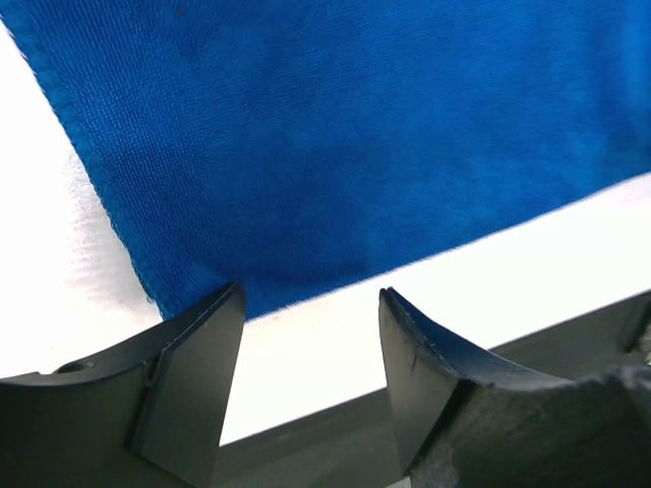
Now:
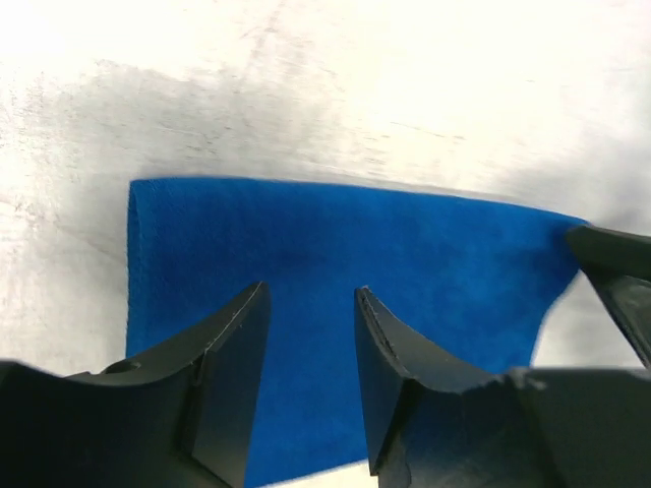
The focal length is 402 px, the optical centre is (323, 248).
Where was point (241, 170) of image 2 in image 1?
out of view
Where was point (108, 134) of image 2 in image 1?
out of view
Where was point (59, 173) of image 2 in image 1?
out of view
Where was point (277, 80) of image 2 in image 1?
out of view
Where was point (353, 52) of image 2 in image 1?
out of view
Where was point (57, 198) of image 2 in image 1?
out of view
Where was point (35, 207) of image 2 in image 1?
out of view
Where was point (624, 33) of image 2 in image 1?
out of view
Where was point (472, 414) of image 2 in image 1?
on the gripper
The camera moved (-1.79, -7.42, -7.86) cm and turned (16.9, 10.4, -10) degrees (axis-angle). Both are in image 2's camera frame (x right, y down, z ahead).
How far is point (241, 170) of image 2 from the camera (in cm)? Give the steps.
Match in image 1: out of view, so can't triangulate
Depth by eye: about 17.5 cm
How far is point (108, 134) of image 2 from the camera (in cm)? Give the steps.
Match in image 1: out of view, so can't triangulate
Depth by eye: about 14.8 cm
